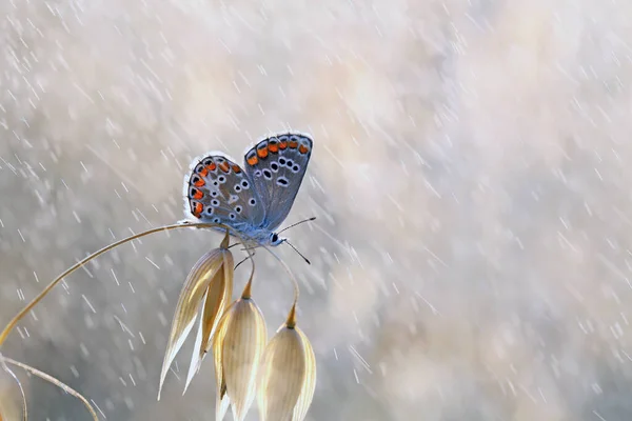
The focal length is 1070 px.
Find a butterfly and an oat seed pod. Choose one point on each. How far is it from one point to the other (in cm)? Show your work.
Butterfly: at (250, 186), depth ≈ 14.3 cm
Oat seed pod: at (202, 301), depth ≈ 13.8 cm
Gap in the image plane ≈ 1.6 cm
Depth gap = 14.3 − 13.8 = 0.5 cm
Straight-line distance = √(gap in the image plane² + depth gap²) = √(1.6² + 0.5²) = 1.7 cm
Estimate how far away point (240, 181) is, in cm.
14.3
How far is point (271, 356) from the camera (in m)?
0.14
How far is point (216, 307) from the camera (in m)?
0.14
